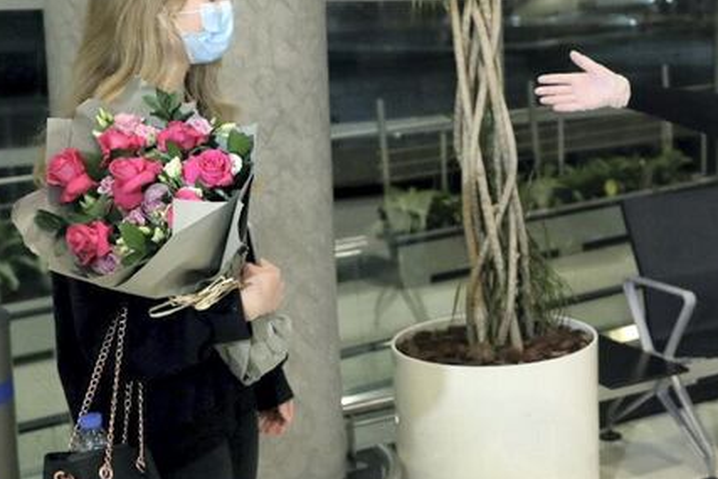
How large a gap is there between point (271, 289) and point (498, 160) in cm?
218

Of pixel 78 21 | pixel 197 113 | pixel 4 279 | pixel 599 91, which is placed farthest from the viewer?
pixel 4 279

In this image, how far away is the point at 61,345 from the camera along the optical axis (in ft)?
7.73

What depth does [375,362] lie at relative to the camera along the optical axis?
18.8ft

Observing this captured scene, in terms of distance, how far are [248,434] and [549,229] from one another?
414cm

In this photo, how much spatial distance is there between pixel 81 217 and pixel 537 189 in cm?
440

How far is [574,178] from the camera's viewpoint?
6.59 metres

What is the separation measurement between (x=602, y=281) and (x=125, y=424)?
460 cm

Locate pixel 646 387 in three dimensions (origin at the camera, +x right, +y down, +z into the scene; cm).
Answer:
(115, 59, 529)

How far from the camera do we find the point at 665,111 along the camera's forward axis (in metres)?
3.24

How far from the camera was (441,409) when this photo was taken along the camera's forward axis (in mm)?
4230

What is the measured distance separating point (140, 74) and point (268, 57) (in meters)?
1.60

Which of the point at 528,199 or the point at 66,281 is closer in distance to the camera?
the point at 66,281

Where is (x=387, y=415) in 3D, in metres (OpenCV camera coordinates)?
(0.12, 0.73, 5.51)

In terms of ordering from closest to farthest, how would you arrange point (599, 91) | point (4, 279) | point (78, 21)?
point (599, 91)
point (78, 21)
point (4, 279)

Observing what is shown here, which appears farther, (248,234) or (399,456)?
(399,456)

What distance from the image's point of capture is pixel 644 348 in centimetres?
509

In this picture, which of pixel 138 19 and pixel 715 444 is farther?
pixel 715 444

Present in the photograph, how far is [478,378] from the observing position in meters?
4.14

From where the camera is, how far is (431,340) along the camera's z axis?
461cm

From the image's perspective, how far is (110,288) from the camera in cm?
217

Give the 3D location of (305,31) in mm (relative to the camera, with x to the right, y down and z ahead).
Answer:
(-158, -616, 3998)

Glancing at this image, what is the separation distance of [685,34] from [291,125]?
12.2 ft
